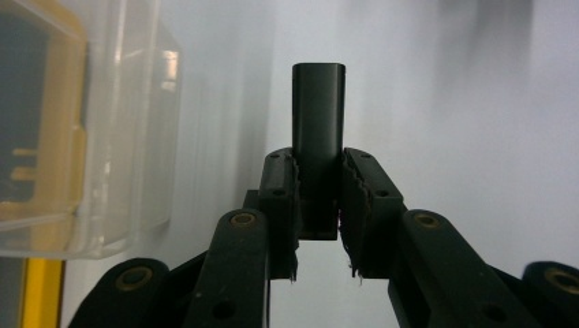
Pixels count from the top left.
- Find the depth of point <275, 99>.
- 21.1 centimetres
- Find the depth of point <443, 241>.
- 6.2 centimetres
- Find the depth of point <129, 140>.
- 21.2 centimetres
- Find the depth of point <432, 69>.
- 20.8 centimetres
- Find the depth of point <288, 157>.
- 9.3 centimetres
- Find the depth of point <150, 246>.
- 20.8 centimetres
